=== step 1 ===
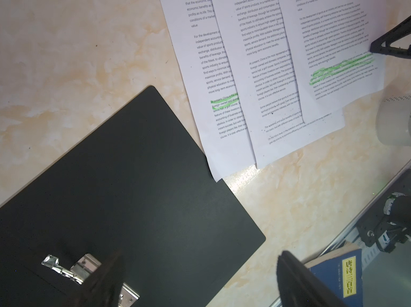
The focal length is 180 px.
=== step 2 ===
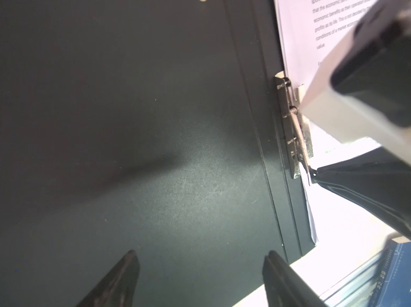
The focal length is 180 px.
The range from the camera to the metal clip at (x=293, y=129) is 16cm.
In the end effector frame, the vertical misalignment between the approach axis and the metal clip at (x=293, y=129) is 4cm up.
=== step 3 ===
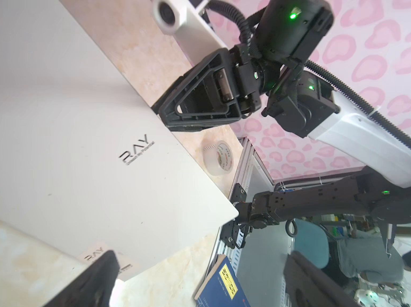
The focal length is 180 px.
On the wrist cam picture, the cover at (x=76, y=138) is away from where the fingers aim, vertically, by 3cm up.
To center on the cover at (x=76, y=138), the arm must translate left.
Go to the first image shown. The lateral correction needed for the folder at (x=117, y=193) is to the left.
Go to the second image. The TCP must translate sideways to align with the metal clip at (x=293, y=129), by 9cm to the right.
